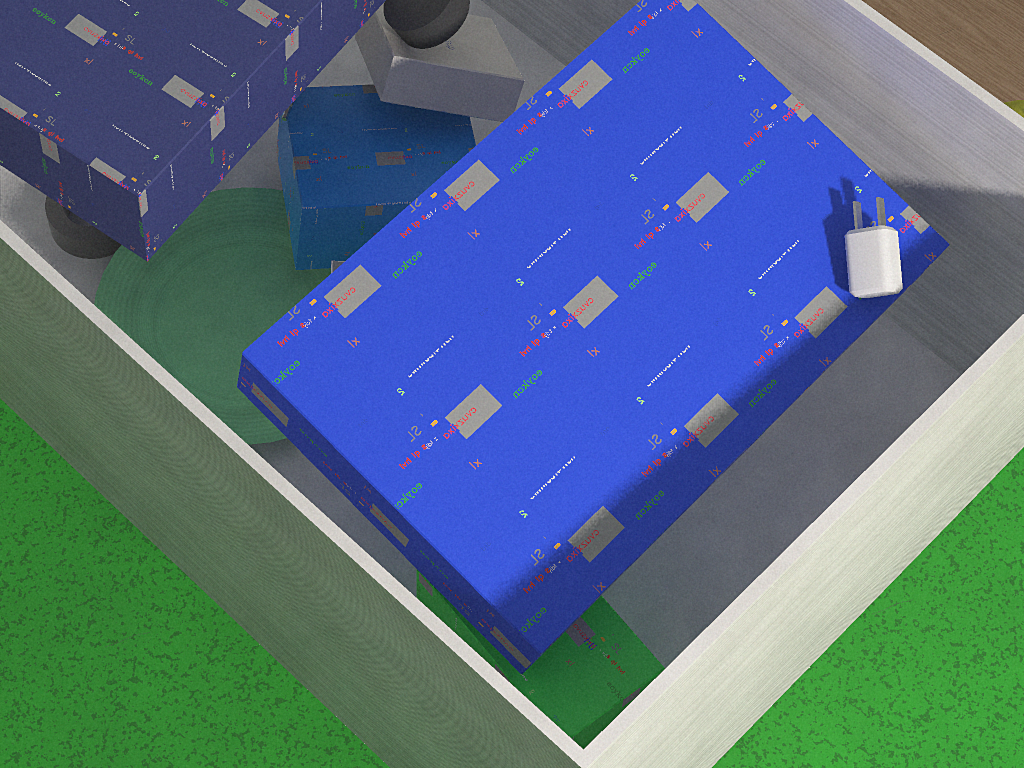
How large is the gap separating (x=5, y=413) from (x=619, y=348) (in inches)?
14.54

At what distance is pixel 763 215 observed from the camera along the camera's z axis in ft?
3.816

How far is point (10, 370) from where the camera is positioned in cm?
122.6

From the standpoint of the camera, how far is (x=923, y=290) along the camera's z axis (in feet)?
4.209

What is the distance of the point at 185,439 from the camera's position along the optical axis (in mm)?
1069

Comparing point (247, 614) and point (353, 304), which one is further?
point (247, 614)

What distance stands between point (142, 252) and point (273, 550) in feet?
0.628

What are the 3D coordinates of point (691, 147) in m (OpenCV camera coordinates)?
(0.091, -0.120, 1.168)

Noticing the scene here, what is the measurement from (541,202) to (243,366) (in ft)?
0.557

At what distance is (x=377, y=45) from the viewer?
50.73 inches

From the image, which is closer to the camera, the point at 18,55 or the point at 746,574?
the point at 18,55

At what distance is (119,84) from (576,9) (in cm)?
31.8

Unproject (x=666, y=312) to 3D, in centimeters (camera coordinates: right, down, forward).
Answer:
(7.7, -3.5, 113.8)

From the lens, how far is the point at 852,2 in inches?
45.86

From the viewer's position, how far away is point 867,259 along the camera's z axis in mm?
1139

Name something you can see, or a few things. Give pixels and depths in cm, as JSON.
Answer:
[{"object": "box", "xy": [358, 166], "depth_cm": 128.2}]

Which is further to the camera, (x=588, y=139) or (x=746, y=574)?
(x=746, y=574)

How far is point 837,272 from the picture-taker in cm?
116.0
